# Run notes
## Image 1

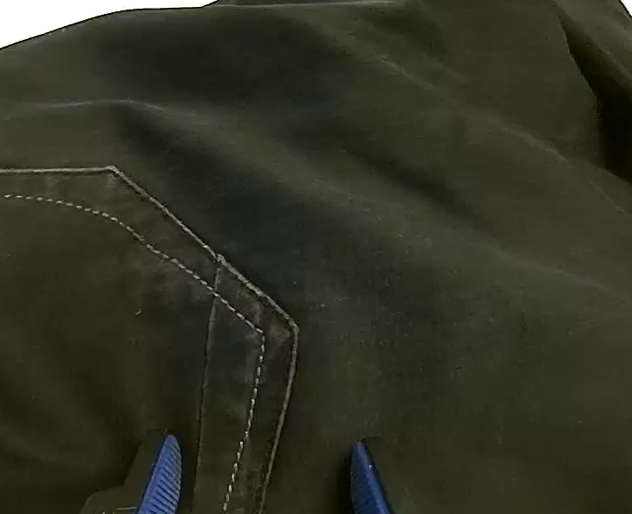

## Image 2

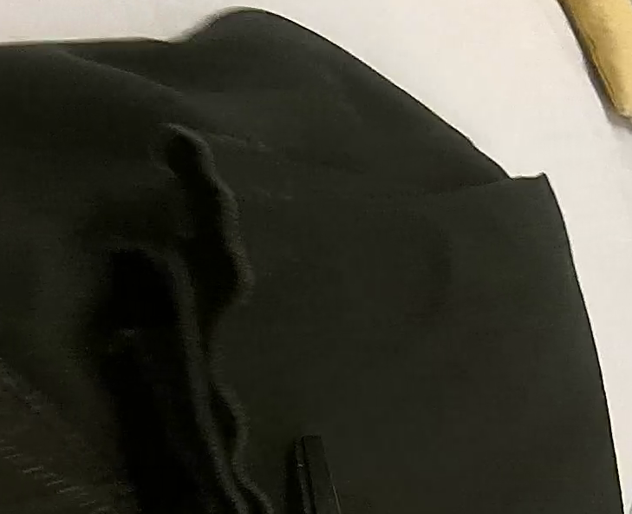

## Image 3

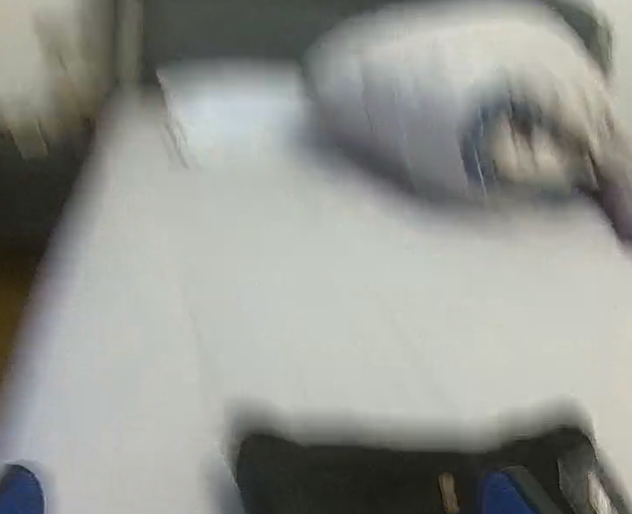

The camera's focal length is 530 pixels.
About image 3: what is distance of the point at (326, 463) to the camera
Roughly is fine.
Approximately 32 cm.

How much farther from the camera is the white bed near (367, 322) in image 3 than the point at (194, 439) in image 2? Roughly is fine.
50 cm.

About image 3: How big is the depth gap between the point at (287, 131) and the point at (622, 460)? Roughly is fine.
Approximately 83 cm.

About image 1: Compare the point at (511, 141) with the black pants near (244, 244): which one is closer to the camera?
The black pants near (244, 244).

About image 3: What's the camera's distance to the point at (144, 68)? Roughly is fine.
Approximately 151 cm.

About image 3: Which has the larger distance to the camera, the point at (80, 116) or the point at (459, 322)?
The point at (80, 116).

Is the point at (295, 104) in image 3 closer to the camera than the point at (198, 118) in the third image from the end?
No.

